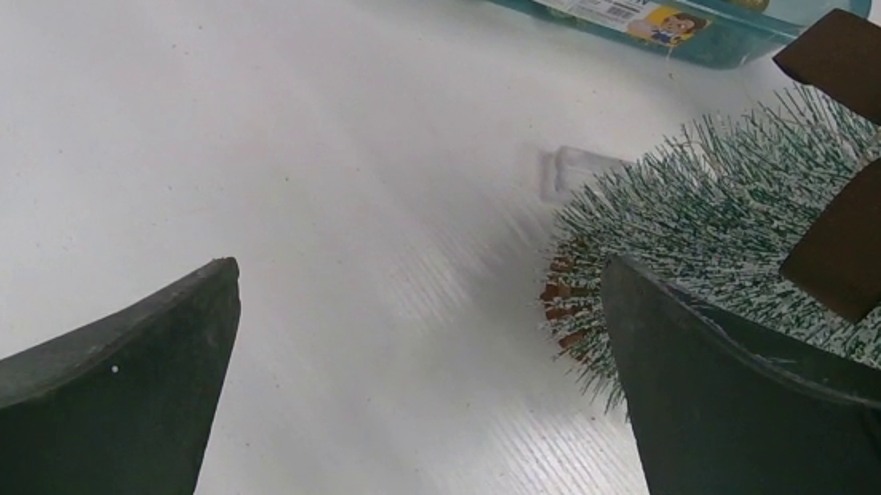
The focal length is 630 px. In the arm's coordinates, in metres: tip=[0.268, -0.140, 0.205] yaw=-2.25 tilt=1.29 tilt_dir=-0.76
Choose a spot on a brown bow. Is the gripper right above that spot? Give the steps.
Brown bow: at (870, 235)
Going straight down, the gripper lands at: (327, 374)
Error right in the picture ≈ 0.097 m
Error up in the picture ≈ 0.004 m
Picture right, in the arm's axes = (cos(yaw), sin(yaw)) = (cos(-2.25), sin(-2.25)) = (-0.628, -0.778)
Picture up, in the arm's axes = (-sin(yaw), cos(yaw)) = (0.778, -0.628)
Move = error right × picture right + error up × picture up = 0.097 × (-0.628, -0.778) + 0.004 × (0.778, -0.628) = (-0.058, -0.078) m
New position = tip + move = (0.268, -0.140) + (-0.058, -0.078) = (0.210, -0.218) m
Distance to move = √((-0.058)² + (-0.078)²) = 0.097 m
Lined up (within 0.02 m)? 0.097 ≥ 0.02, so no
